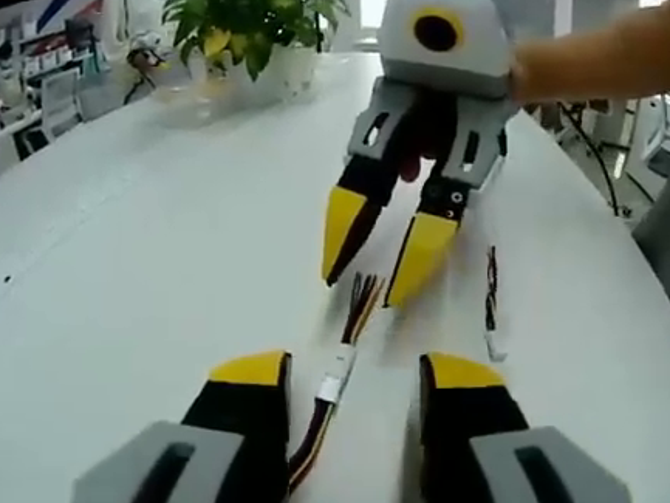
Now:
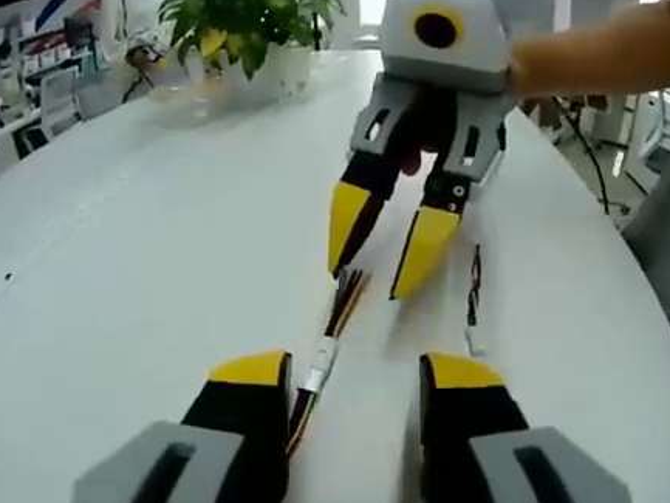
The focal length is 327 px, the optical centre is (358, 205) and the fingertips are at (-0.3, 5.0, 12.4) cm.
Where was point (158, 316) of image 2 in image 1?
[162, 322]
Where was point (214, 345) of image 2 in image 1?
[214, 346]
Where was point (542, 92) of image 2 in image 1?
[543, 97]
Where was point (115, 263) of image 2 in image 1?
[116, 266]
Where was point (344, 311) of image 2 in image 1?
[361, 316]
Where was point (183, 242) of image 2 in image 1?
[187, 244]
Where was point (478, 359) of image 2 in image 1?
[490, 362]
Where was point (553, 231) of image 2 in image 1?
[563, 232]
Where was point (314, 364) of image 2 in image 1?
[330, 371]
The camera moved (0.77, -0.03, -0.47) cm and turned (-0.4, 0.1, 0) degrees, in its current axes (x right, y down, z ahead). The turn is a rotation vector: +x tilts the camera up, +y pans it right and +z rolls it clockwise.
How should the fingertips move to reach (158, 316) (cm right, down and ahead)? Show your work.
Same point in image 1: (162, 322)
Lens distortion: too large to triangulate
Depth by eye ≈ 17.7 cm
Right of the camera ≈ -13.2 cm
Down from the camera ≈ 7.3 cm
From the fingertips = (right, down, depth) − fingertips = (-13.2, 7.3, 17.7) − (-0.3, 5.0, 12.4) = (-12.9, 2.3, 5.3) cm
Between the fingers? no
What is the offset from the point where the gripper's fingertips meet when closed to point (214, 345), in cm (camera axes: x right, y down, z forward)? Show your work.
Same point in image 1: (214, 346)
Lens distortion: too large to triangulate
Depth by eye ≈ 16.4 cm
Right of the camera ≈ -8.4 cm
Down from the camera ≈ 8.2 cm
From the fingertips = (right, down, depth) − fingertips = (-8.4, 8.2, 16.4) − (-0.3, 5.0, 12.4) = (-8.1, 3.2, 4.0) cm
Between the fingers? no
